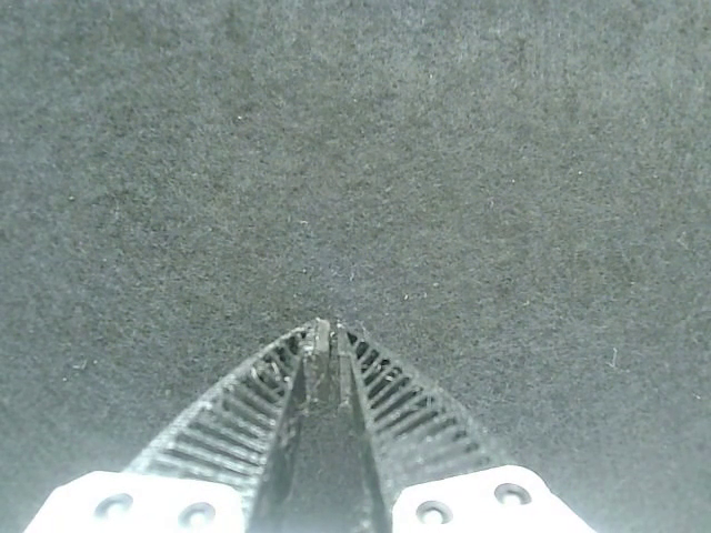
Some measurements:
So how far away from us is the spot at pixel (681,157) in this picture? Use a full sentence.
Seen from the camera, the spot at pixel (681,157) lies at a depth of 14.6 centimeters.
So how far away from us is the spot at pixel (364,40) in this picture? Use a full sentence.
Seen from the camera, the spot at pixel (364,40) lies at a depth of 15.1 centimeters.
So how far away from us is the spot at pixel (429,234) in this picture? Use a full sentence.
Seen from the camera, the spot at pixel (429,234) lies at a depth of 14.7 centimeters.
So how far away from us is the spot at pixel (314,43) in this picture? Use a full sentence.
Seen from the camera, the spot at pixel (314,43) lies at a depth of 15.2 centimeters.
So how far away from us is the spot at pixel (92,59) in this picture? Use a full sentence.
Seen from the camera, the spot at pixel (92,59) lies at a depth of 15.8 centimeters.
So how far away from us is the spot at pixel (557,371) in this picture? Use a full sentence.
Seen from the camera, the spot at pixel (557,371) lies at a depth of 14.4 centimeters.
